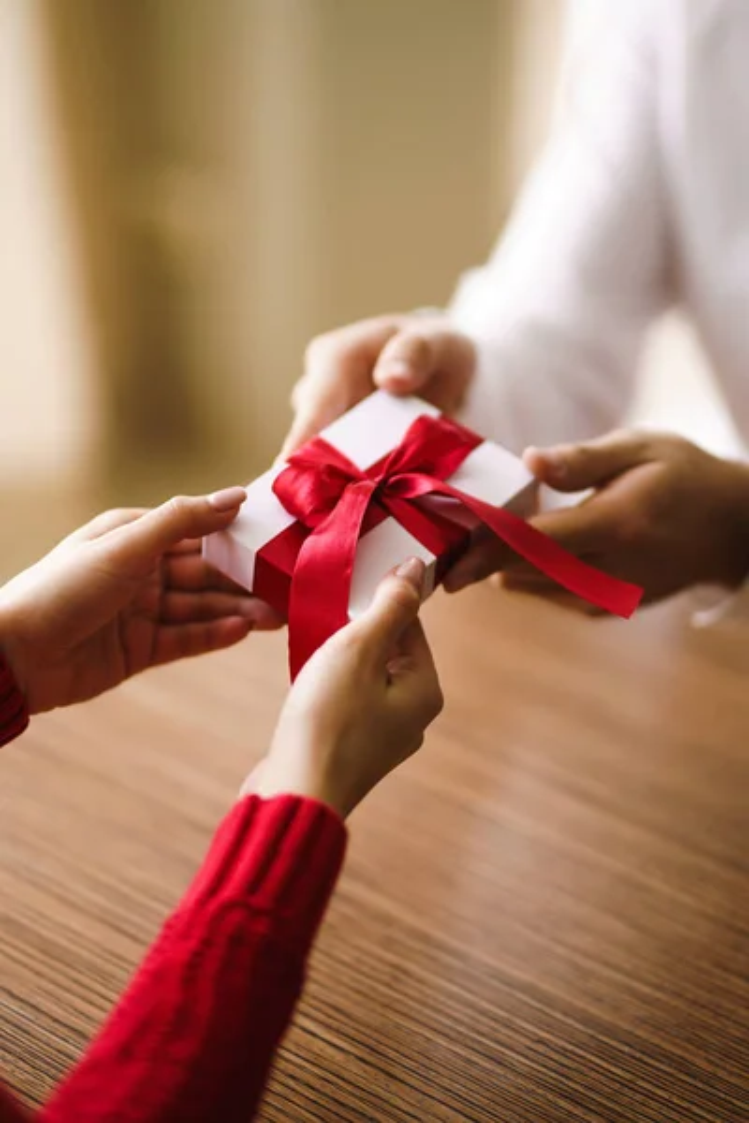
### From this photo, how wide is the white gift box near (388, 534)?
91 mm.

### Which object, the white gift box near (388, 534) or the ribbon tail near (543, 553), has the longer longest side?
The white gift box.

